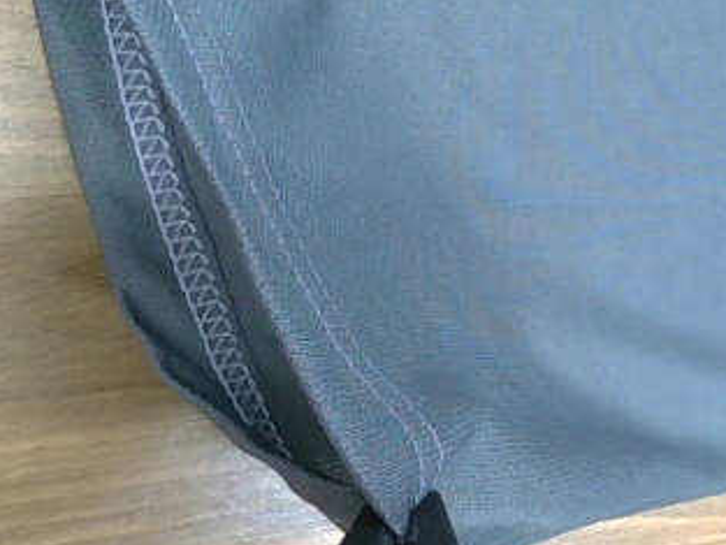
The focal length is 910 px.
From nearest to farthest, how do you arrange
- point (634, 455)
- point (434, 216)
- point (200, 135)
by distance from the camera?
1. point (200, 135)
2. point (434, 216)
3. point (634, 455)

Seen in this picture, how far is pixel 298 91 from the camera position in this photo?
0.669 ft

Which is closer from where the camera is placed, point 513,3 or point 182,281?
point 182,281

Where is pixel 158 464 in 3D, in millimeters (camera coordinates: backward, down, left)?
(-196, 42, 44)

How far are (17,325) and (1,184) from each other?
0.089 ft

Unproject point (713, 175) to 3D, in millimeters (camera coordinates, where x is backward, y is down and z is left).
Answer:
(-250, -27, -97)

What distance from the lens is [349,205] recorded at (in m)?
0.210

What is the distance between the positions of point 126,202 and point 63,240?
15 millimetres

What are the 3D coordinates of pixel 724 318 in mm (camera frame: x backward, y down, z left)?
(-254, 13, -104)

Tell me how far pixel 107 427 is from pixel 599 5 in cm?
15.4

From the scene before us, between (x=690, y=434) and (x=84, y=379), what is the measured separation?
0.164 metres

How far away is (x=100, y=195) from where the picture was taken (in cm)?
18.6

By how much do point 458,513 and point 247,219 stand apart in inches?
3.57

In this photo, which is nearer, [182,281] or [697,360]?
[182,281]

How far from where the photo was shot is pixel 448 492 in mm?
219

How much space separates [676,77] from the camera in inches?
9.54

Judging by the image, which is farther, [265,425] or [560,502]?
[560,502]

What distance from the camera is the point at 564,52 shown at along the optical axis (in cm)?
22.8

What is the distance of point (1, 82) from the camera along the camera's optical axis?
0.182m

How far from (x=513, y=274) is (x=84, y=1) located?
4.39 inches

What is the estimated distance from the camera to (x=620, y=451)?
24.3 centimetres

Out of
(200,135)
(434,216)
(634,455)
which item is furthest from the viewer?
(634,455)

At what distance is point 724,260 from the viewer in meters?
0.253
